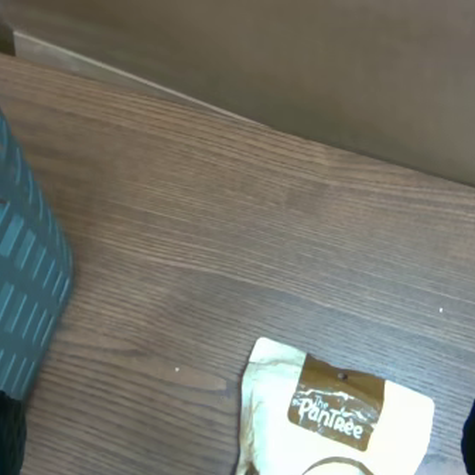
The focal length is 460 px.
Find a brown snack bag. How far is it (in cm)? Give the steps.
Location: (337, 424)
Endpoints: (241, 422), (425, 448)
Span in pixels = √((425 - 241)² + (448 - 422)²) = 186 px
Actual span ≈ 14.8 cm
Distance from the camera = focal length · actual span / span in pixels = 460 · 14.8 / 186 = 36.6 cm
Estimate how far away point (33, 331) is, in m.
0.324
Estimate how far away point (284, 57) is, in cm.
42.4
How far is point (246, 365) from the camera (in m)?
0.395
